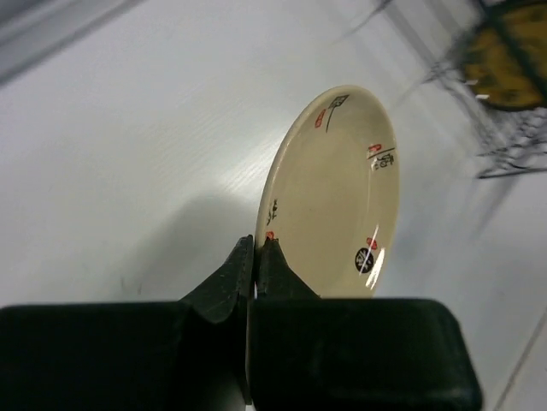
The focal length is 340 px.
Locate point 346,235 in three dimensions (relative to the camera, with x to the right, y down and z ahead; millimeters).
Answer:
(46, 20, 219)

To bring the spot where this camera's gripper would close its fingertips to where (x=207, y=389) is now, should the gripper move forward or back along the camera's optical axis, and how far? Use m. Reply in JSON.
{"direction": "back", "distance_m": 0.097}

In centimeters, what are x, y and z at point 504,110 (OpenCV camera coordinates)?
(35.8, -15.0, 52.1)

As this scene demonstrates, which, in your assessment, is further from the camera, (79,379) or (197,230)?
(197,230)

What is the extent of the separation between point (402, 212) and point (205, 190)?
10.36 inches

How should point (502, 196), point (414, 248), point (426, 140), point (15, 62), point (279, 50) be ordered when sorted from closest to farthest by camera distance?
point (15, 62)
point (279, 50)
point (414, 248)
point (426, 140)
point (502, 196)

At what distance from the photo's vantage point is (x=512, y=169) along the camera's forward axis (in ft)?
1.749

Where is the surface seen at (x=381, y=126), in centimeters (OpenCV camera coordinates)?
(6.6, -5.0, 20.9)

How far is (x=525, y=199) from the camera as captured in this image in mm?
535

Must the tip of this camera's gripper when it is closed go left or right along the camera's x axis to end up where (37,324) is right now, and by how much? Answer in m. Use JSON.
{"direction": "left", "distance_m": 0.017}

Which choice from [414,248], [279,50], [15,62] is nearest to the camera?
[15,62]

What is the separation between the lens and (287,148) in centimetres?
15.2

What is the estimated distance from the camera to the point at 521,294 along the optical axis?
508 mm

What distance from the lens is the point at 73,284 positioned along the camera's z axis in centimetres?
31.5

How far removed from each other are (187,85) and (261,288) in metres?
0.339

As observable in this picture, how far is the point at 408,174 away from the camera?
462mm

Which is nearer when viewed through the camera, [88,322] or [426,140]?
[88,322]

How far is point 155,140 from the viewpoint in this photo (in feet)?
1.168

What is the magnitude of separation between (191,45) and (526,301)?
0.597 m

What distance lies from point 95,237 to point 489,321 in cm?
52.7

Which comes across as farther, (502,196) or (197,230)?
(502,196)

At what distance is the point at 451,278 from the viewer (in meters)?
0.466

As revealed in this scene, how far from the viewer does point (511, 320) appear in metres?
0.494

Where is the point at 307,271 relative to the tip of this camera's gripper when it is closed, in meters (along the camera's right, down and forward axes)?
(0.024, 0.019, 0.044)

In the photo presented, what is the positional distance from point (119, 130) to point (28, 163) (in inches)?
3.41

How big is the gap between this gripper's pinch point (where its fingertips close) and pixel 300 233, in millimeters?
39

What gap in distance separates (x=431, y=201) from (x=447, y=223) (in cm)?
4.1
